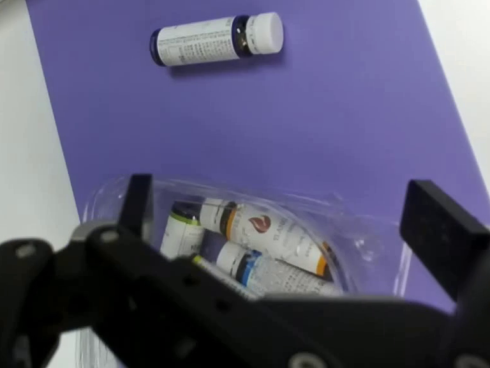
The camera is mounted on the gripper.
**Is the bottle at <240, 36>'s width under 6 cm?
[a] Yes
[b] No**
a

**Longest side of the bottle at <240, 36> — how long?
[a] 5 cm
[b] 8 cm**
b

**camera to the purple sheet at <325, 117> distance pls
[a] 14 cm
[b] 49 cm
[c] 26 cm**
c

